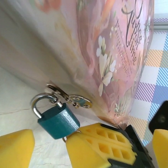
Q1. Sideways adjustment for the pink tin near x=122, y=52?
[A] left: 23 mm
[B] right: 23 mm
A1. B

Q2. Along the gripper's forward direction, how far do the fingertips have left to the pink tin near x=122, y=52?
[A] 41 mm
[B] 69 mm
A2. A

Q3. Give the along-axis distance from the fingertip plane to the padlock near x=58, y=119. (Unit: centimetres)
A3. 1.2 cm

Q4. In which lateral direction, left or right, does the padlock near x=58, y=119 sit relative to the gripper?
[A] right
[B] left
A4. B

